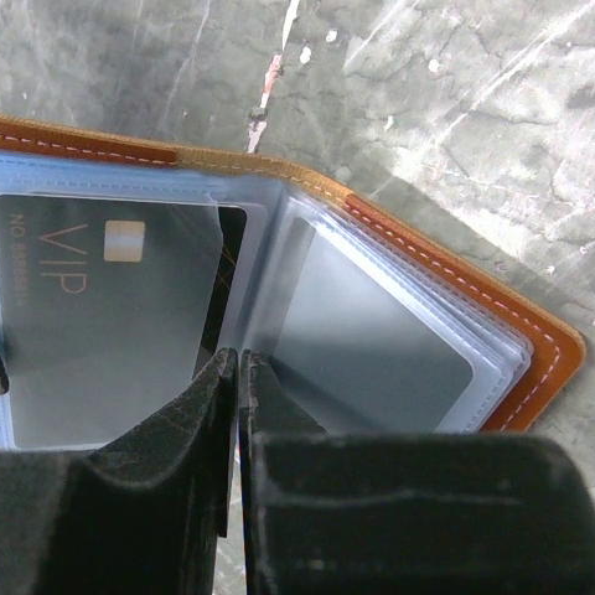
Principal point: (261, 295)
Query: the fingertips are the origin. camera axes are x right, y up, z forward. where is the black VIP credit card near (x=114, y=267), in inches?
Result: (-1.1, 1.0, -0.9)
